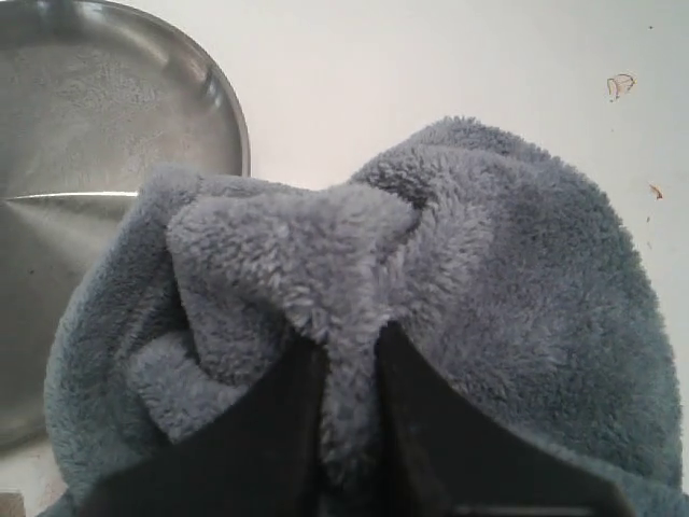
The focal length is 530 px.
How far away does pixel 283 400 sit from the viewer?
0.263 feet

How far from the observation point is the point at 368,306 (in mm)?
105

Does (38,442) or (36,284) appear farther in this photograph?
(36,284)

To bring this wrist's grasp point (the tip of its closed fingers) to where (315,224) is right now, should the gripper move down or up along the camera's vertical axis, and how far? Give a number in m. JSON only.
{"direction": "up", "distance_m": 0.036}

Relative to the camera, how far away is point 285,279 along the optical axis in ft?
0.346

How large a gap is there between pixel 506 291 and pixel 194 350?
2.86 inches

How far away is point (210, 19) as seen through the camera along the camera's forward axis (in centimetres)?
32.5

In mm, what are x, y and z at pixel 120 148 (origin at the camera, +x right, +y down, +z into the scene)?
(-120, -48, 286)

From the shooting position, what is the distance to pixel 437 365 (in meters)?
0.115

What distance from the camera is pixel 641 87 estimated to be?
29.4 cm

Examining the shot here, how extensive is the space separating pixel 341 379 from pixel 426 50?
0.256 metres

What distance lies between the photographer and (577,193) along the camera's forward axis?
0.125 metres

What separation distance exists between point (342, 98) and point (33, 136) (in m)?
0.169

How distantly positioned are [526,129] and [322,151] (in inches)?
4.30

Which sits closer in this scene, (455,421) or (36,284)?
(455,421)

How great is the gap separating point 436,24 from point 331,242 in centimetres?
25.3

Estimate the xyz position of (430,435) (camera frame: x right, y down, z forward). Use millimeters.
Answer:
(11, 26, 70)

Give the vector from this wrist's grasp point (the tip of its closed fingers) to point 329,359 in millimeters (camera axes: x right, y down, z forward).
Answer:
(-4, -10, -19)

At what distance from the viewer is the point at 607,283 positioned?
0.396 feet

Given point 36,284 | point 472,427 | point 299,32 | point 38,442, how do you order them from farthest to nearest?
point 299,32, point 36,284, point 38,442, point 472,427

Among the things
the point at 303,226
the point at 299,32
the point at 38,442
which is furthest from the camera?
the point at 299,32

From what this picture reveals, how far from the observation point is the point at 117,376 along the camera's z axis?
0.421 ft

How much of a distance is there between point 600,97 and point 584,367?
22.5cm

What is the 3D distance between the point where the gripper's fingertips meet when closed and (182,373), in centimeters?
3.8

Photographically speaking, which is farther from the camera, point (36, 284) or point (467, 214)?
point (36, 284)

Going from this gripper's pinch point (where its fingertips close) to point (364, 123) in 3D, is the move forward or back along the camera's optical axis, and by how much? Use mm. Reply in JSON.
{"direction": "forward", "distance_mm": 168}

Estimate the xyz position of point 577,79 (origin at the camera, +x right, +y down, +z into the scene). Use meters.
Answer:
(0.130, -0.088, 0.298)
